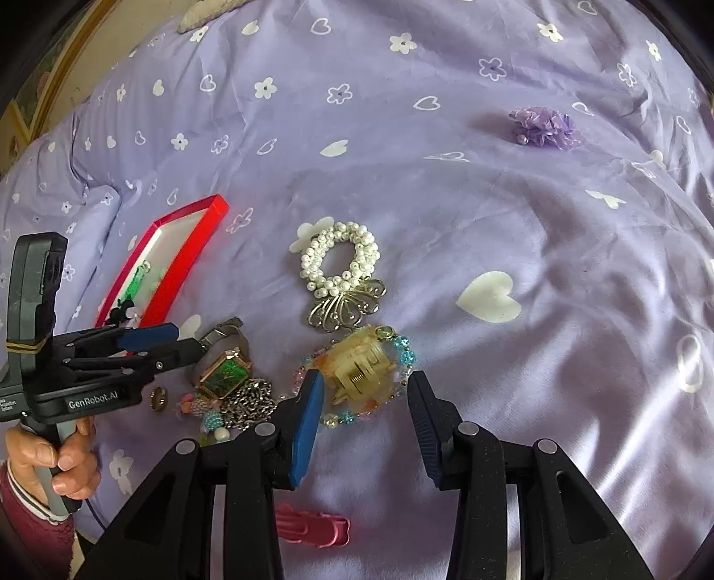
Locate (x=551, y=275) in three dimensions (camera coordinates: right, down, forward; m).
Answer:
(0.116, -0.019, 0.139)

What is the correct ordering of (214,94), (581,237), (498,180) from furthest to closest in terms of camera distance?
1. (214,94)
2. (498,180)
3. (581,237)

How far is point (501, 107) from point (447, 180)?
201 millimetres

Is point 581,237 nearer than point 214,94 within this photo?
Yes

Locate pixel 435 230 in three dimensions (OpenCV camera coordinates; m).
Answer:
(0.050, -0.051, 0.178)

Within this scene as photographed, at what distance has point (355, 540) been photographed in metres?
0.086

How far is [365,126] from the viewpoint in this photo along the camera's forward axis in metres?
0.302

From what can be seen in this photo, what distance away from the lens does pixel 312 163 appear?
0.293 metres

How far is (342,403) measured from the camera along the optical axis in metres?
0.130

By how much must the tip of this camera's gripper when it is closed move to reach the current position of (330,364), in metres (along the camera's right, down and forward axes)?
(-0.016, -0.008, 0.005)

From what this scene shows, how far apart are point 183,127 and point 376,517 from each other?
0.677 meters

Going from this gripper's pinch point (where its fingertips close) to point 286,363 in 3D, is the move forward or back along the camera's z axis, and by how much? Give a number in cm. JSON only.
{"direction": "forward", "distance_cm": 3.4}

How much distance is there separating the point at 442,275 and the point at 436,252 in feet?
0.061

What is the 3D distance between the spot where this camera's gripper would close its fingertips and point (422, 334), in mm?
42

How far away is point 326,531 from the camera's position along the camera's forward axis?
0.275 ft

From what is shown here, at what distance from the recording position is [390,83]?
316 millimetres

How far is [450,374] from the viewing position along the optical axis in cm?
12.7

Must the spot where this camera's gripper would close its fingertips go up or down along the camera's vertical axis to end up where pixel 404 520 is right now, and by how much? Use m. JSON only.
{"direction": "down", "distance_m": 0.053}

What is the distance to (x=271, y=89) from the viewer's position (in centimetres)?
35.0

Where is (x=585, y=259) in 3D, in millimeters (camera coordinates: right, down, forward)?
(141, -29, 130)

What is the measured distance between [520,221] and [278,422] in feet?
0.596

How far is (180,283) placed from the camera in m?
0.272

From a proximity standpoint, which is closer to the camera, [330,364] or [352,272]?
[330,364]

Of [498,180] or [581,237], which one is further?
[498,180]

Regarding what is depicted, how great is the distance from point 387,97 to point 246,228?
27.6 cm

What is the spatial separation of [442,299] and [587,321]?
8.7cm

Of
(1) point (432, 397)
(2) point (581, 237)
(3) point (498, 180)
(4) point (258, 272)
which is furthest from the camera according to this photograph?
(4) point (258, 272)
